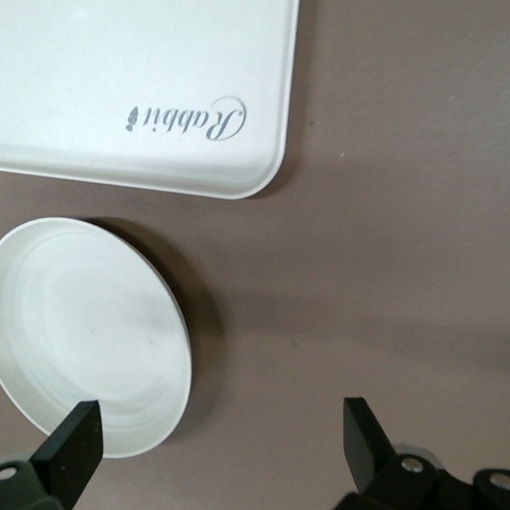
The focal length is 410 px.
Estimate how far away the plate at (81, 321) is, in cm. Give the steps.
Physical span ≈ 19.5 cm
Edge pixels: (13, 229), (156, 444)
Apparent span = √((156 - 13)² + (444 - 229)²) = 258 px
Depth = focal length × physical span / apparent span = 410 × 19.5 / 258 = 31.0 cm
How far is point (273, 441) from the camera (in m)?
0.305
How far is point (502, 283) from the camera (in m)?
0.230
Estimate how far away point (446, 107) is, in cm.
21.9
